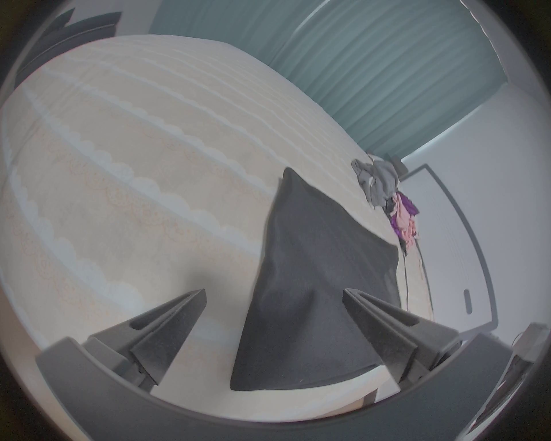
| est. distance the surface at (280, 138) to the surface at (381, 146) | 1.726 m |
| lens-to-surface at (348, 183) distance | 0.369 m |
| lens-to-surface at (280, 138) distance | 0.257 m |
